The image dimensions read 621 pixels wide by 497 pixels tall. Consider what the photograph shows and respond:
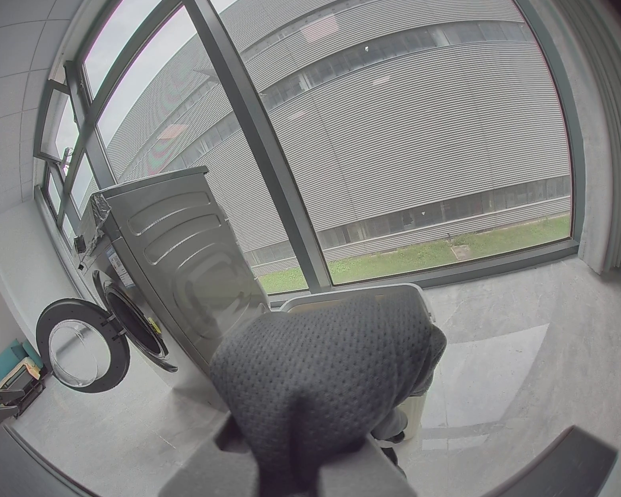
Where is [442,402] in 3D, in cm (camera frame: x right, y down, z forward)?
(39.6, 42.6, 45.1)

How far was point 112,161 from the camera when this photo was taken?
121.7cm

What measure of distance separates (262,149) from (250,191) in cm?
28.5

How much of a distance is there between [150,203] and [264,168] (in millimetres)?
509

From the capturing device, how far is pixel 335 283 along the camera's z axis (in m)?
1.18

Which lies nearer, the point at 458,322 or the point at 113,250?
the point at 113,250

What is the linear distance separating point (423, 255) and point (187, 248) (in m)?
1.02

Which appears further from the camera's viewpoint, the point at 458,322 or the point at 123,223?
the point at 458,322

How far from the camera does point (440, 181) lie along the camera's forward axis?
83.2 cm

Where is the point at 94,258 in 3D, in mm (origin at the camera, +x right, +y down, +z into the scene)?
(-619, 17, 403)

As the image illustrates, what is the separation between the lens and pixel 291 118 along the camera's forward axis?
34.15 inches

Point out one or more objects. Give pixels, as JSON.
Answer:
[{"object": "grey garment", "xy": [330, 375]}]

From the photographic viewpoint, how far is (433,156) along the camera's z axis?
797mm

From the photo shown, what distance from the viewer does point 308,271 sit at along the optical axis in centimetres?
100.2

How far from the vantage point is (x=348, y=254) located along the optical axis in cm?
108.7

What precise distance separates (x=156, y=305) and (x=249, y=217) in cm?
78.0

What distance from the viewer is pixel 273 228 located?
110.3cm
